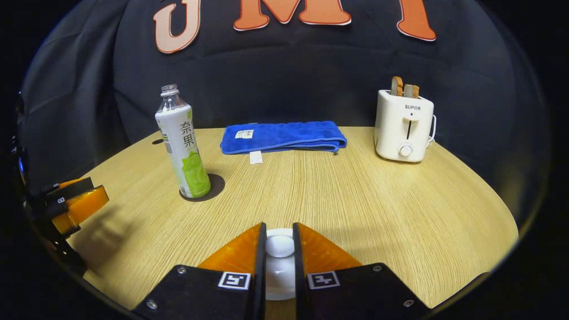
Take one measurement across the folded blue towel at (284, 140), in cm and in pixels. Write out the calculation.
Physical size ≈ 35.7 cm
Endpoints: (220, 146), (344, 136)
Apparent size = √((344 - 220)² + (146 - 136)²) = 124 px
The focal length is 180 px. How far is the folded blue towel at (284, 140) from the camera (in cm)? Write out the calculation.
Distance = focal length · physical size / apparent size = 180 · 35.7 / 124 = 51.8 cm
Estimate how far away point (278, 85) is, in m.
0.576
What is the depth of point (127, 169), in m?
0.403
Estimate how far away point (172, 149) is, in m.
0.249
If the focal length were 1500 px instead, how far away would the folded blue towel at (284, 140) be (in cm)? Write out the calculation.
Distance = focal length · physical size / apparent size = 1500 · 35.7 / 124 = 431.9 cm
